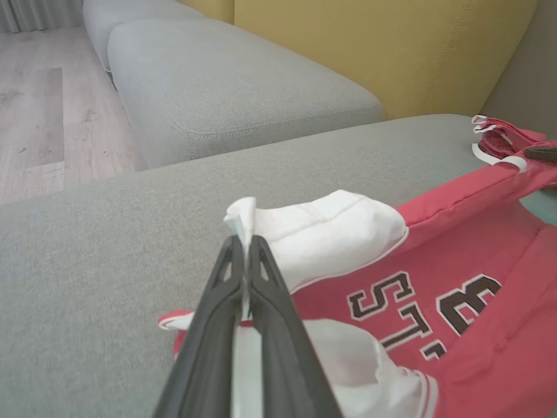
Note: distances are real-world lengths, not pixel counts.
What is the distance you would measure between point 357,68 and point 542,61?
0.45 m

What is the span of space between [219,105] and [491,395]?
1.884 feet

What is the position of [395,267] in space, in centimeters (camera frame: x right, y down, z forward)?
(10.4, 5.3, 26.5)

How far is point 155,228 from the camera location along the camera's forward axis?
26.8 cm

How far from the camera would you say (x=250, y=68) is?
730 millimetres

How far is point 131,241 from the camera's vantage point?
0.25 meters

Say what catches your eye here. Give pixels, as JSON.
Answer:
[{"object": "white sleeve", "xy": [325, 233]}]

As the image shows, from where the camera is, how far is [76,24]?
8.419 ft

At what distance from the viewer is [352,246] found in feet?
0.47

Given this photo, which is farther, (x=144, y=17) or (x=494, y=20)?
(x=144, y=17)

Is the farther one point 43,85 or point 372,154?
point 43,85

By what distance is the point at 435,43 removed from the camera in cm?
67.8

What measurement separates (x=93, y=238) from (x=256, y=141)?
38.4 cm

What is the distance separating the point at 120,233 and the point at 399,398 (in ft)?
0.84

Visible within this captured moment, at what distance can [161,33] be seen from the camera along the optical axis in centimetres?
95.1

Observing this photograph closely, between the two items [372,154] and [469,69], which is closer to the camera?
[372,154]

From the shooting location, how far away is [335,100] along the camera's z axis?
684 millimetres

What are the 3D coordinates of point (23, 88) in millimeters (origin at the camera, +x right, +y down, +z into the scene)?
(-1399, -672, 1388)
